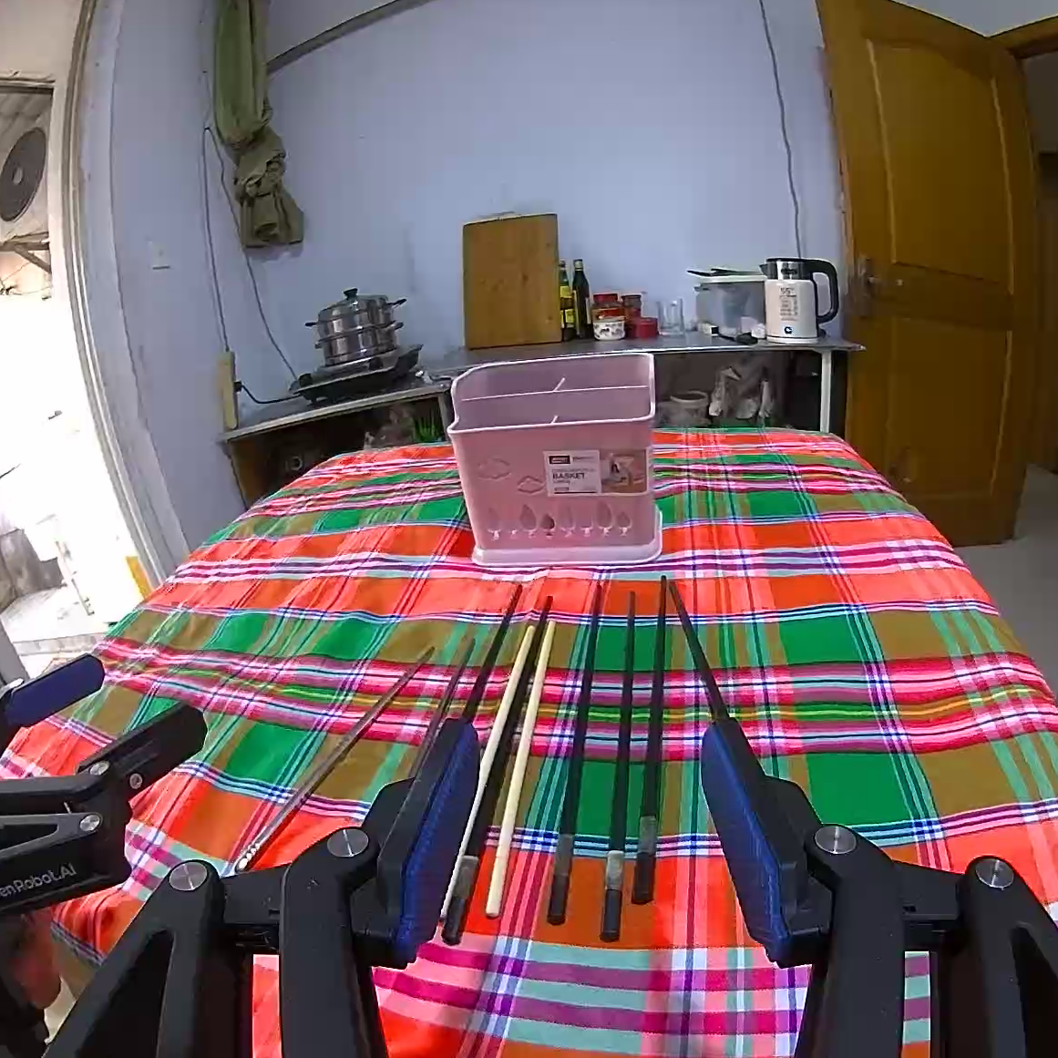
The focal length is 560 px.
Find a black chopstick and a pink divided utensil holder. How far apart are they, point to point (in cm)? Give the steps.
Black chopstick: at (587, 678), depth ≈ 30.5 cm
Pink divided utensil holder: at (551, 439), depth ≈ 37.4 cm
Offset in the image plane ≈ 15.3 cm
Depth offset = 37.4 - 30.5 = 6.9 cm
Total distance = √(offset in the image plane² + depth offset²) = √(15.3² + 6.9²) = 16.8 cm
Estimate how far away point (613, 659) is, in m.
0.321
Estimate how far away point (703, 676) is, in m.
0.297
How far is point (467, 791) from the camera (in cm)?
10.3
